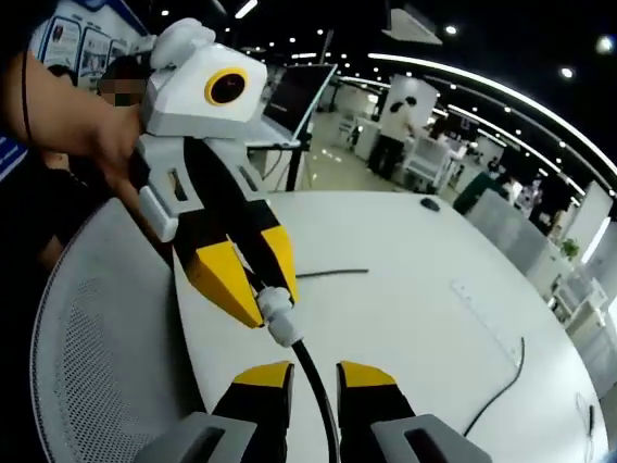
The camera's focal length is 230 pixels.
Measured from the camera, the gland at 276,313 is 4.2 inches away.
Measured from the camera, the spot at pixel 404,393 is 9.9 inches away.
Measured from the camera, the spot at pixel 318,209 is 24.4 inches away.
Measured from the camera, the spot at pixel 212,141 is 5.5 inches away.
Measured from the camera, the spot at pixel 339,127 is 174.2 inches away.
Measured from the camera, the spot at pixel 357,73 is 191.6 inches away.
